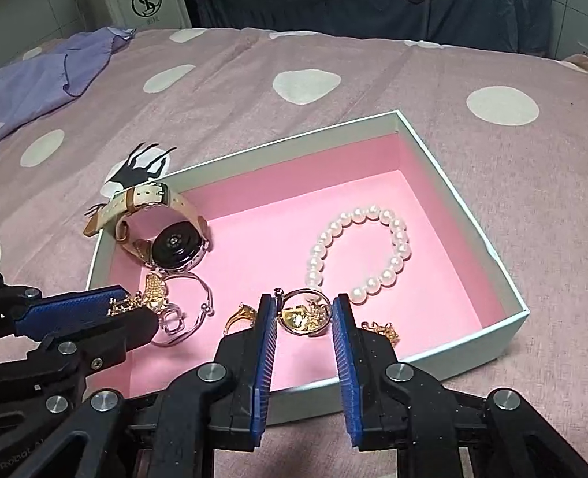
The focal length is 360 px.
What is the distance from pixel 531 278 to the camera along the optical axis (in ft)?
0.54

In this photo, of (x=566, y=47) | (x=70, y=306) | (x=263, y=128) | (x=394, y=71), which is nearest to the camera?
(x=70, y=306)

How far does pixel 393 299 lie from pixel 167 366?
0.13 meters

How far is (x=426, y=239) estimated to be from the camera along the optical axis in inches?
7.81

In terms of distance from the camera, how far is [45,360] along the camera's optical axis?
0.298ft

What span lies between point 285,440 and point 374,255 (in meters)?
0.11

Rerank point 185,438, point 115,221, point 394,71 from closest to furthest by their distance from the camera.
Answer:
point 185,438
point 115,221
point 394,71

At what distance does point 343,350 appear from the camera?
3.68 inches

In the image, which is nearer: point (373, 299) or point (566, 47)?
point (373, 299)

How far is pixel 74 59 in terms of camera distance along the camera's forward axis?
0.47 meters

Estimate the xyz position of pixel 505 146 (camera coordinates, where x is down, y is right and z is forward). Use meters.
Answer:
(-0.067, 0.160, 0.228)

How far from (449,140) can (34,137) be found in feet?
1.65

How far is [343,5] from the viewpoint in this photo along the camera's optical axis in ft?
2.53

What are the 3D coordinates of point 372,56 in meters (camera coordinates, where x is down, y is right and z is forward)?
(-0.209, 0.091, 0.363)

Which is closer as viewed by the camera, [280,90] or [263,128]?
[263,128]

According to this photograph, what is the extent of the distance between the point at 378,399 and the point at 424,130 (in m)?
0.24

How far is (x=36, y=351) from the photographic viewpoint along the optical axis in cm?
9.4

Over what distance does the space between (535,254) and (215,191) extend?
204mm

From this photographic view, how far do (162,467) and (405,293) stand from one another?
155mm

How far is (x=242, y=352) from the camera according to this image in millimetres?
91

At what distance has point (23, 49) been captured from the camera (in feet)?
4.09

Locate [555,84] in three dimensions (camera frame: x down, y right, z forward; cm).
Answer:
(-15.1, 26.6, 26.3)
